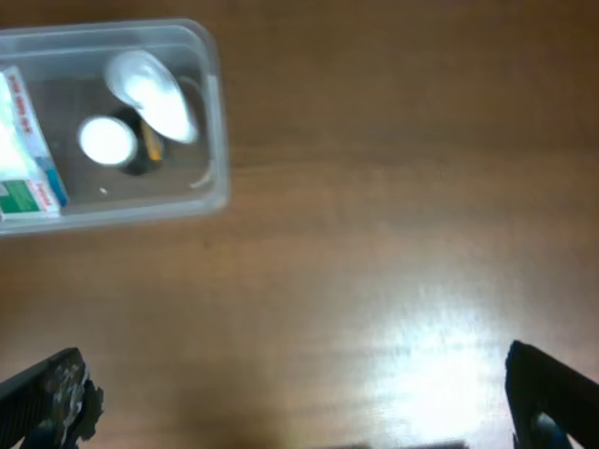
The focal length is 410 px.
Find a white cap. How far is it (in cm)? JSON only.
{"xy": [107, 141], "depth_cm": 26.5}
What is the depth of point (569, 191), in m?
0.41
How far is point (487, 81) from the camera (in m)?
0.39
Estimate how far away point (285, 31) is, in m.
0.37
